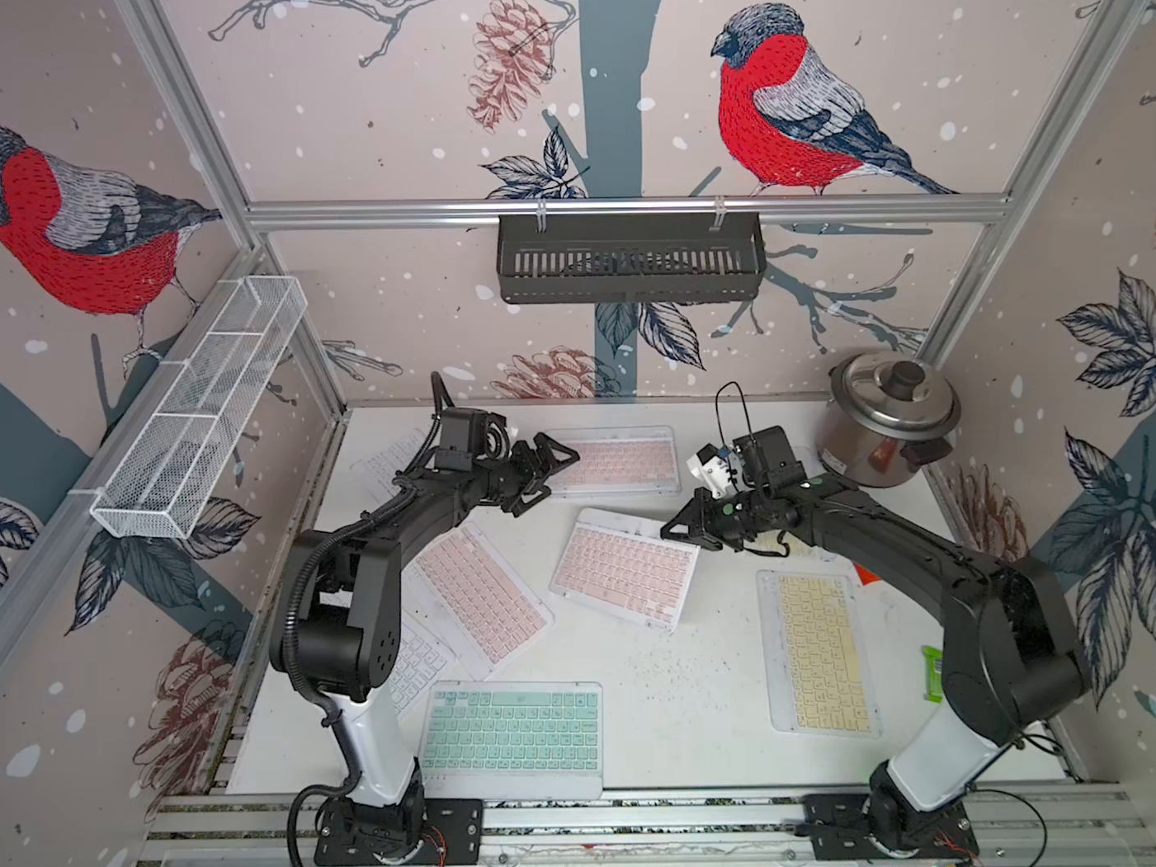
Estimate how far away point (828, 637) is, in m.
0.912
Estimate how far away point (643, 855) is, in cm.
73.8
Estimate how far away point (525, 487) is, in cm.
85.2
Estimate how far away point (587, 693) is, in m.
0.855
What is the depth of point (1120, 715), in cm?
76.8
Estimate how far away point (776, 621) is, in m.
0.926
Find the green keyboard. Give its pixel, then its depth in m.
(484, 740), 0.821 m
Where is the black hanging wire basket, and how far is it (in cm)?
(714, 262), 95.2 cm
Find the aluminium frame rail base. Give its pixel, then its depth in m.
(1078, 835), 0.758 m
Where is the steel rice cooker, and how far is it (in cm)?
(885, 417), 95.4 cm
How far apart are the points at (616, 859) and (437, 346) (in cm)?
90.0
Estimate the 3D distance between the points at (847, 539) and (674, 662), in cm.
38.2
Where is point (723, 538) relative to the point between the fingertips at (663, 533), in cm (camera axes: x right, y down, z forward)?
7.0, -0.4, -7.5
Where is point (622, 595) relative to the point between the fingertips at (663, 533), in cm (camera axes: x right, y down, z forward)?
-6.0, 9.1, 0.4
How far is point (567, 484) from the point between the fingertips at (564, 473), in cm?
14.4
